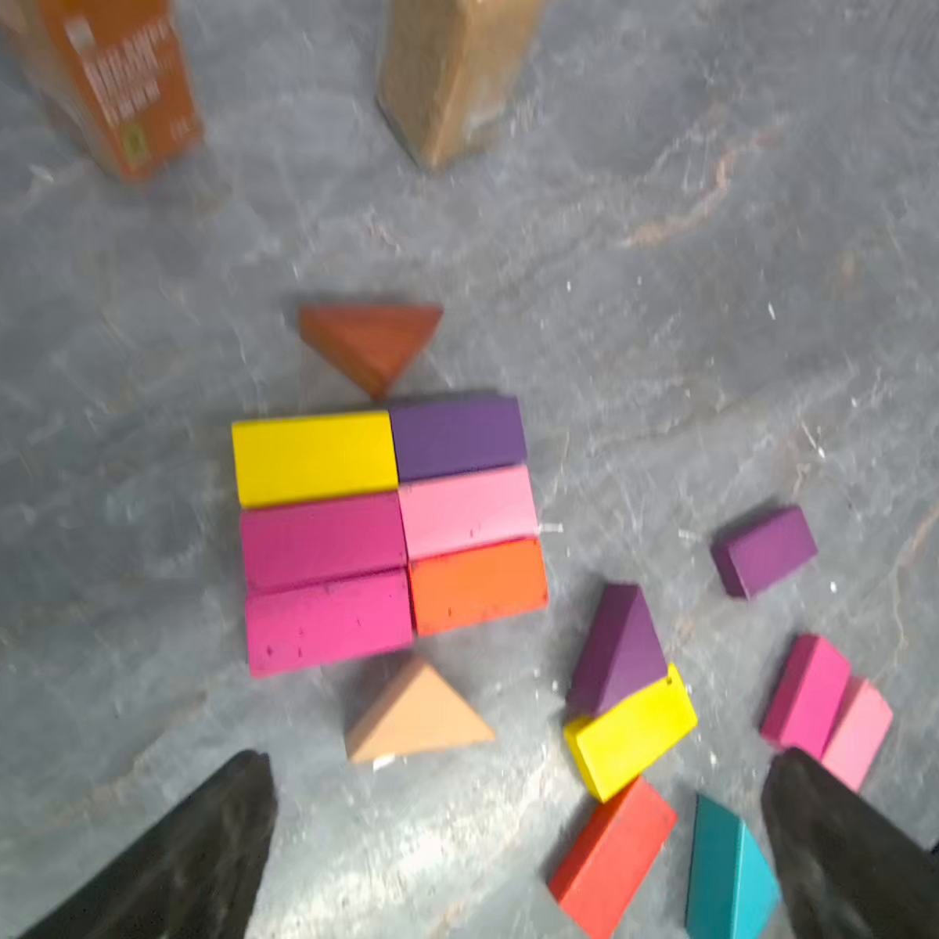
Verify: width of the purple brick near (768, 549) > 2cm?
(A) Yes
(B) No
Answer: A
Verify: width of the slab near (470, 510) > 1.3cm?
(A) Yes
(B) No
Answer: A
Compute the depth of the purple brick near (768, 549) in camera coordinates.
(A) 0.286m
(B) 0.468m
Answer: A
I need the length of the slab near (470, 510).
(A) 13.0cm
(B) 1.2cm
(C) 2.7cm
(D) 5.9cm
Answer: D
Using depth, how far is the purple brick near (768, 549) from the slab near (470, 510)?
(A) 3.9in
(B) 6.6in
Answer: B
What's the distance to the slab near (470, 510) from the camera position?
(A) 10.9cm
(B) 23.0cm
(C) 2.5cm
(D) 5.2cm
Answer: B
